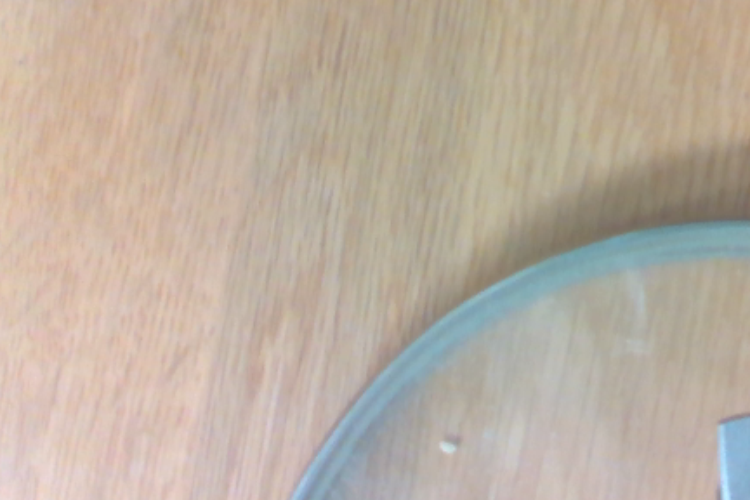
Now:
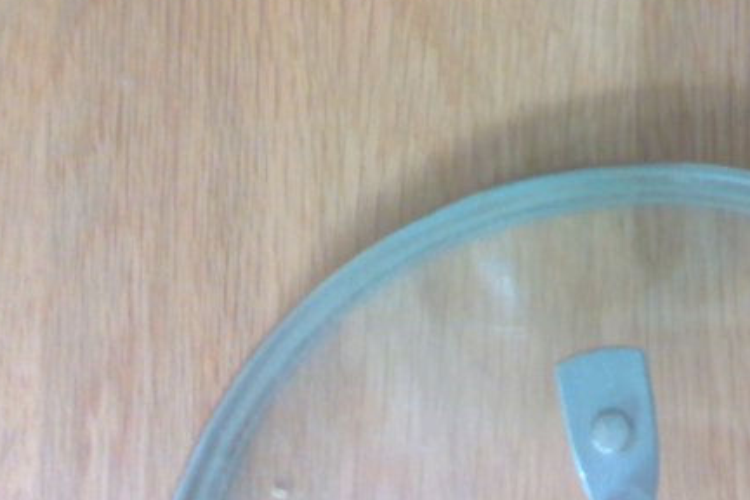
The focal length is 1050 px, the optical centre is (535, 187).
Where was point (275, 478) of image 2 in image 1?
[445, 431]
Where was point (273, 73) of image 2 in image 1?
[500, 25]
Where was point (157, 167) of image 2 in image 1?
[370, 102]
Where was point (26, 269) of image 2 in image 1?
[224, 185]
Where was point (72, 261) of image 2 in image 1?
[271, 184]
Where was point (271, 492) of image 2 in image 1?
[439, 444]
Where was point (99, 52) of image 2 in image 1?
out of view
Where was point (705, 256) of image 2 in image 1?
out of view
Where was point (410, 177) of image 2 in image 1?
[623, 152]
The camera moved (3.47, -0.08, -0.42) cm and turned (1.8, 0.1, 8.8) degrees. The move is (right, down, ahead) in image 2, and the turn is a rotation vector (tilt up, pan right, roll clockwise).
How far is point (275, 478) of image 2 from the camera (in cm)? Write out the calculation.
Same point in image 1: (445, 431)
Lens distortion: small
Corrected for the turn = (445, 431) rotated by (-1.8, -0.1, -8.8) degrees = (484, 477)
Shift in x = 484 - 275 = 209 px
Pixels from centre = 484 - 535 = -51 px
Depth = (focal length * move right - pixels from centre * move ahead) / shift = (1050 * 3.47 - (-51) * (-0.42)) / 209 = (3643.5 - 21.42) / 209 = 3622.08 / 209 = 17.3 cm
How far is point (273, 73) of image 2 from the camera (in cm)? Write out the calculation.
Same point in image 1: (500, 25)
Lens distortion: small
Corrected for the turn = (500, 25) rotated by (-1.8, -0.1, -8.8) degrees = (477, 66)
Shift in x = 477 - 273 = 204 px
Pixels from centre = 477 - 535 = -58 px
Depth = (focal length * move right - pixels from centre * move ahead) / shift = (1050 * 3.47 - (-58) * (-0.42)) / 204 = (3643.5 - 24.36) / 204 = 3619.14 / 204 = 17.7 cm
